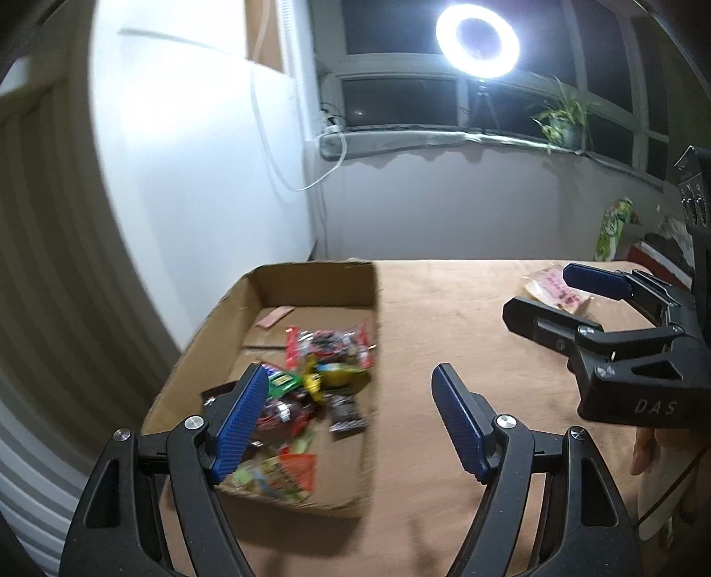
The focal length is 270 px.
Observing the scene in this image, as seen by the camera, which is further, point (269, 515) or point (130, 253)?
point (130, 253)

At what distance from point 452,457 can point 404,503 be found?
0.174ft

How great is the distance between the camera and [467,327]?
0.978 feet

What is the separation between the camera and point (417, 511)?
145 millimetres

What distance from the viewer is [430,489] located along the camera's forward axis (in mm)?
158

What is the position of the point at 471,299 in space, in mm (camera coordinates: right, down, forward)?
(161, 6, 340)

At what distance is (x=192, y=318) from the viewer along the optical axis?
26.6cm

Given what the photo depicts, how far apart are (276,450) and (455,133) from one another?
82.7 centimetres

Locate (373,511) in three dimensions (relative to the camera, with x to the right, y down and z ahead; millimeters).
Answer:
(17, 154, 149)

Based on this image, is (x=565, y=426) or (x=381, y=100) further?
(x=381, y=100)

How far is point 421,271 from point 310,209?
0.504 metres

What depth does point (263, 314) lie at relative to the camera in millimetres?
346

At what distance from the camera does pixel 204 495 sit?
44mm

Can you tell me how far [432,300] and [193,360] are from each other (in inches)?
11.32

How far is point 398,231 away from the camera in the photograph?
0.836 metres

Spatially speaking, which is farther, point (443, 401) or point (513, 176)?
point (513, 176)

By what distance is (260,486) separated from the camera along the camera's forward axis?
153 mm

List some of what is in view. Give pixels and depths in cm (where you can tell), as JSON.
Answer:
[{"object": "glowing ring light", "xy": [478, 40]}, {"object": "tan cloth-covered desk", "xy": [444, 319], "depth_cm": 31.3}]
